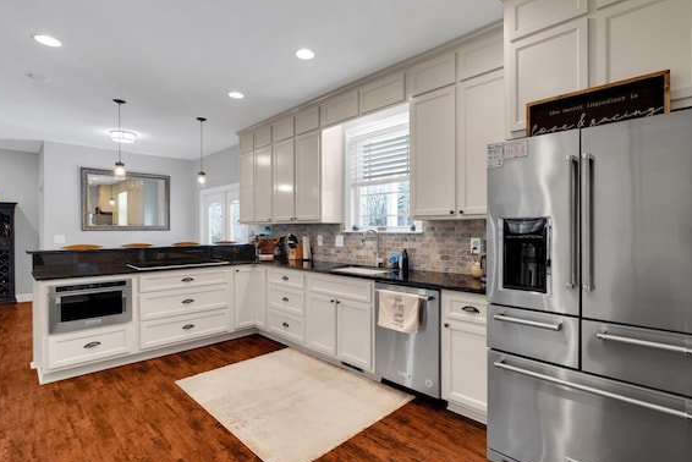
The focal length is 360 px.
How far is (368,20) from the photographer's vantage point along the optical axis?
2.50 m

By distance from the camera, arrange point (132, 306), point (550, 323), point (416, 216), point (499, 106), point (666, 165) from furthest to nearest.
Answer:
point (132, 306), point (416, 216), point (499, 106), point (550, 323), point (666, 165)

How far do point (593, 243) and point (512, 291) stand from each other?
452mm

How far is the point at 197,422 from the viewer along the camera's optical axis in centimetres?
244

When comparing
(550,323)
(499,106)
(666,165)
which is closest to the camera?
(666,165)

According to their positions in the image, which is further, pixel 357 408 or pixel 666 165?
pixel 357 408

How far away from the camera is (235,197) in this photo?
6.50 m

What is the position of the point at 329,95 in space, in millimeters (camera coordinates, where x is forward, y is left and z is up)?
(3782, 169, 1422)

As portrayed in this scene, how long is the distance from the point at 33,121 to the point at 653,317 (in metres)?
6.70

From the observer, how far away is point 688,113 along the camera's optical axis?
1395mm

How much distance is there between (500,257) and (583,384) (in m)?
0.70

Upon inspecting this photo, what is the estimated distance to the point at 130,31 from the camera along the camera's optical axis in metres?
2.68

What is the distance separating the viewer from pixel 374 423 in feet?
7.81

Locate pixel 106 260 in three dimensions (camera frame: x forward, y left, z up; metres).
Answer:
(3.67, 2.39, -0.30)

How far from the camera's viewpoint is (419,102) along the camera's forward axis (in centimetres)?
294

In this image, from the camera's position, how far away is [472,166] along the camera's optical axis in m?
2.60

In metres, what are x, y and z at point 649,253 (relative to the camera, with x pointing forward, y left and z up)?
(1.48, -1.29, -0.10)

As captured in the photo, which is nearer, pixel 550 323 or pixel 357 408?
pixel 550 323

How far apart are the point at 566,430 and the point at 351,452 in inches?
45.2

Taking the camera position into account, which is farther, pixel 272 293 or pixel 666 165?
pixel 272 293

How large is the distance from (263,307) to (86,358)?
169cm

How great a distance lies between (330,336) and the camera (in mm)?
3322

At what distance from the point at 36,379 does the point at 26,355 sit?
2.88 ft
